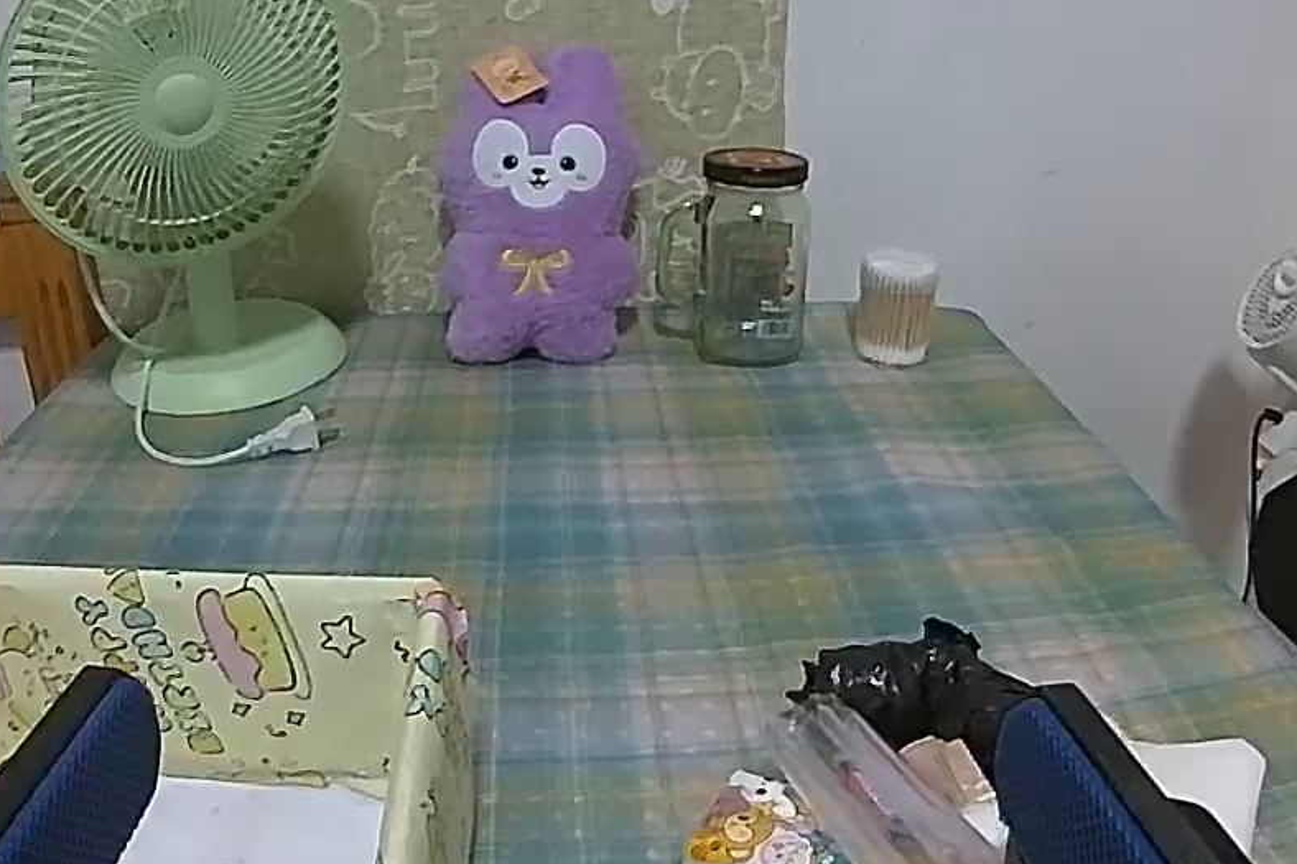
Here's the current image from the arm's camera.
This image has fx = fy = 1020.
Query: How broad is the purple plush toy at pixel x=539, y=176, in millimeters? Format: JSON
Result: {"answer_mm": 125}
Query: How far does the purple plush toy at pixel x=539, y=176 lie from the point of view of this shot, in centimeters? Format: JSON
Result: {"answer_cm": 66.8}
